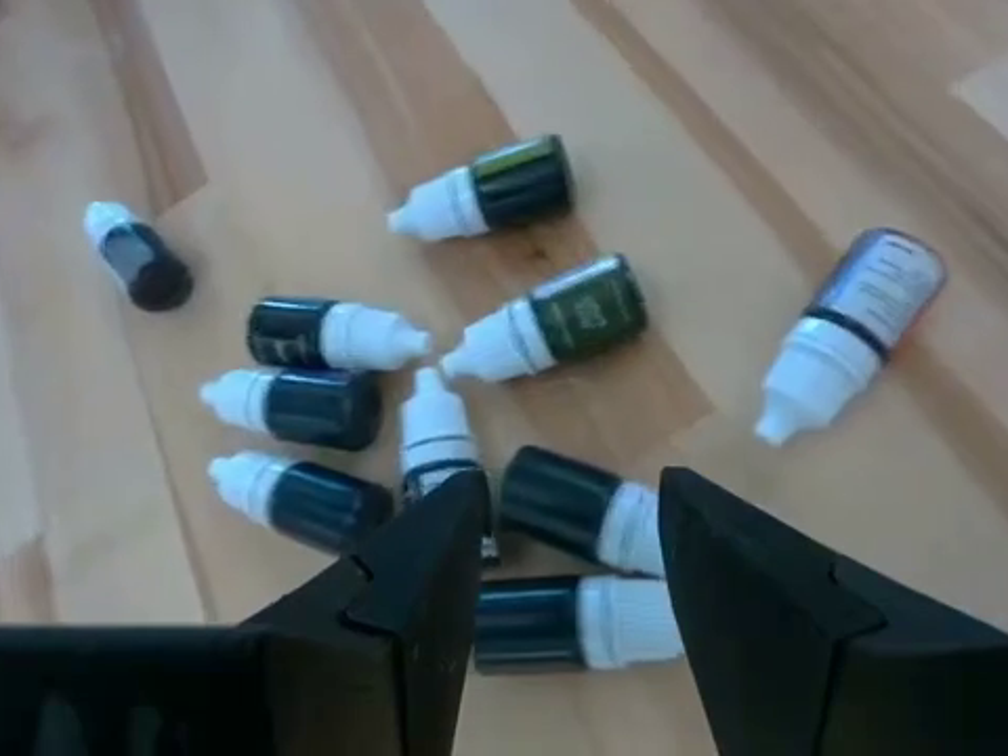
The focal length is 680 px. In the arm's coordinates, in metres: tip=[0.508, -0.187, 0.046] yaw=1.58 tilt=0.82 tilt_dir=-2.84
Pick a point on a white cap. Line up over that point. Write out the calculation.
White cap: at (626, 620)
Where the gripper would land: (605, 535)
Gap right in the image ≈ 0.003 m
Gap up in the image ≈ -0.016 m
Image right, in the arm's axes = (cos(yaw), sin(yaw)) = (cos(1.58), sin(1.58)) = (-0.009, 1.000)
Image up, in the arm's axes = (-sin(yaw), cos(yaw)) = (-1.000, -0.009)
Move = gap right * image right + gap up * image up = 0.003 * (-0.009, 1.000) + (-0.016) * (-1.000, -0.009) = (0.016, 0.003) m
Goal = tip + move = (0.508, -0.187) + (0.016, 0.003) = (0.524, -0.184) m
Length of the move = sqrt(0.016^2 + 0.003^2) = 0.016 m
Lined up to begin with (within 0.02 m)? 0.016 < 0.02, so yes
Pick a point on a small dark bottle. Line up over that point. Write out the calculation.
Small dark bottle: at (152, 271)
Where the gripper would land: (605, 535)
Gap right in the image ≈ -0.125 m
Gap up in the image ≈ 0.082 m
Image right, in the arm's axes = (cos(yaw), sin(yaw)) = (cos(1.58), sin(1.58)) = (-0.009, 1.000)
Image up, in the arm's axes = (-sin(yaw), cos(yaw)) = (-1.000, -0.009)
Move = gap right * image right + gap up * image up = -0.125 * (-0.009, 1.000) + 0.082 * (-1.000, -0.009) = (-0.081, -0.126) m
Goal = tip + move = (0.508, -0.187) + (-0.081, -0.126) = (0.427, -0.313) m
Length of the move = sqrt((-0.081)^2 + (-0.126)^2) = 0.150 m
Lined up to begin with (within 0.02 m)? 0.150 >= 0.02, so no
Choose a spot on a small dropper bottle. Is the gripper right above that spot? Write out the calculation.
Small dropper bottle: at (301, 496)
Where the gripper would land: (605, 535)
Gap right in the image ≈ -0.069 m
Gap up in the image ≈ 0.013 m
Image right, in the arm's axes = (cos(yaw), sin(yaw)) = (cos(1.58), sin(1.58)) = (-0.009, 1.000)
Image up, in the arm's axes = (-sin(yaw), cos(yaw)) = (-1.000, -0.009)
Move = gap right * image right + gap up * image up = -0.069 * (-0.009, 1.000) + 0.013 * (-1.000, -0.009) = (-0.012, -0.069) m
Goal = tip + move = (0.508, -0.187) + (-0.012, -0.069) = (0.496, -0.256) m
Length of the move = sqrt((-0.012)^2 + (-0.069)^2) = 0.070 m
Lined up (within 0.02 m)? 0.070 >= 0.02, so no
